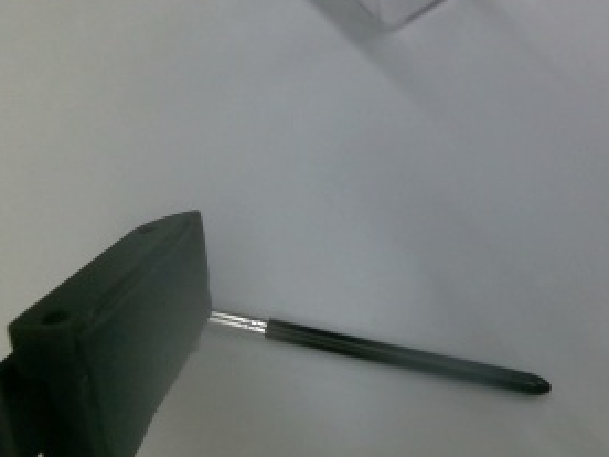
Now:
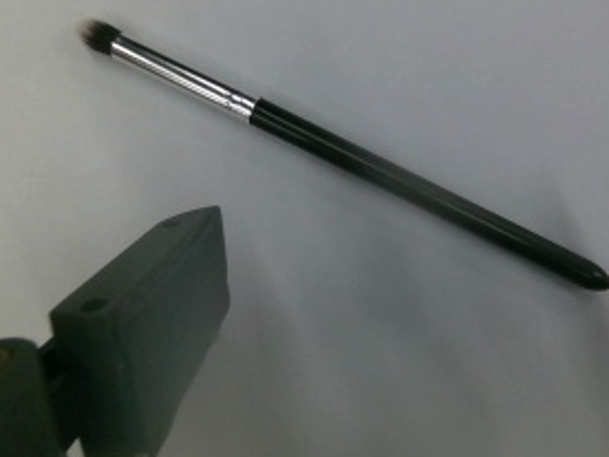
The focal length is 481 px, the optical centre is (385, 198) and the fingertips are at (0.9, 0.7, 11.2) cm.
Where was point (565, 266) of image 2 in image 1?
[511, 380]
